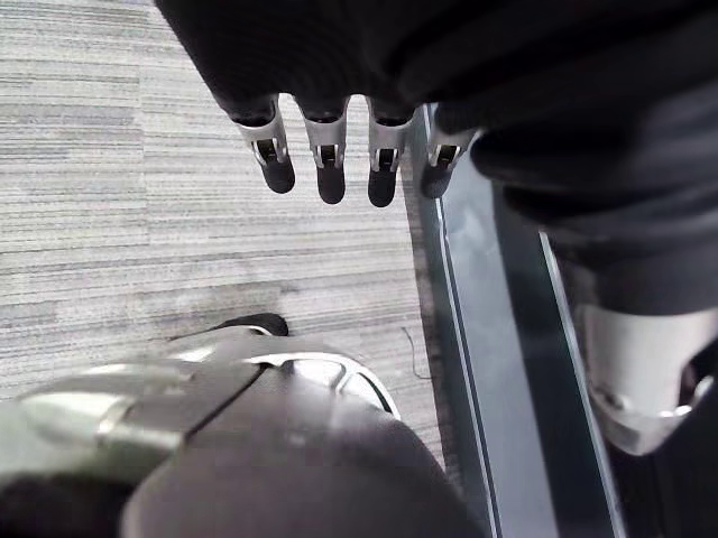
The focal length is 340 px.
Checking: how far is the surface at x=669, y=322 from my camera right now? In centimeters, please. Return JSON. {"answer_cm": 7.7}
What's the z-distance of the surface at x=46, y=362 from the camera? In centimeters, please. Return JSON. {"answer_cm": 48.4}
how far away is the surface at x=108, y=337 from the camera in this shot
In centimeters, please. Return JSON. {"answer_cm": 51.1}
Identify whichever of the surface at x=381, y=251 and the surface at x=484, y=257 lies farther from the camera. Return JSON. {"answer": "surface at x=381, y=251"}
